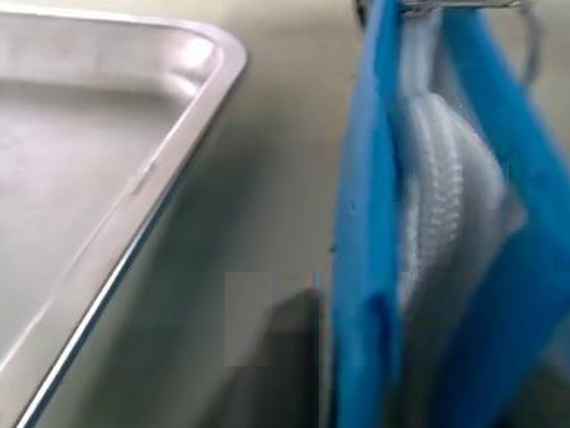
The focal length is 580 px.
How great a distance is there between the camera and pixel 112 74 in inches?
10.63

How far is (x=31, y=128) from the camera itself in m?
0.24

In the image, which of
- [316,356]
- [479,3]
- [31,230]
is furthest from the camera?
[31,230]

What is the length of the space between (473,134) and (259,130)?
0.16 m

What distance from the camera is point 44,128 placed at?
24.3cm

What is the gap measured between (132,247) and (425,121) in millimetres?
86

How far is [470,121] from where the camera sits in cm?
7.6

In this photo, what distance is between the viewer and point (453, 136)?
0.231 feet

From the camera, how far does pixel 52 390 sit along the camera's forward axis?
10.7cm

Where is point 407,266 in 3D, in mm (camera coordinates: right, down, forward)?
(14, 6, 65)

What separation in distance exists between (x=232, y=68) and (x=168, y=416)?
0.452 ft

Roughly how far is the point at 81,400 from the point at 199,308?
1.44 inches

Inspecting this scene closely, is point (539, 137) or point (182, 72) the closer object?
point (539, 137)

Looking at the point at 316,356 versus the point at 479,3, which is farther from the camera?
the point at 479,3

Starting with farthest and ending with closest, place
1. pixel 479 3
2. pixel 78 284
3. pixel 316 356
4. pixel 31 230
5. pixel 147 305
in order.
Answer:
pixel 31 230, pixel 147 305, pixel 78 284, pixel 479 3, pixel 316 356

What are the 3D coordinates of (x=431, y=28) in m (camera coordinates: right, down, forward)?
(0.024, -0.030, 0.095)

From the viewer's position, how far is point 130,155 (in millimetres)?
219

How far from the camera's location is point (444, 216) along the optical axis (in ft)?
0.21

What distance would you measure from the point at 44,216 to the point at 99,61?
105mm

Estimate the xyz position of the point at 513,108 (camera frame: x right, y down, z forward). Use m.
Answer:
(0.027, -0.012, 0.067)

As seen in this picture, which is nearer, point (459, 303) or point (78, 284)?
point (459, 303)

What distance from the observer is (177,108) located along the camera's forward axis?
246mm

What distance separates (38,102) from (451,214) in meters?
0.24
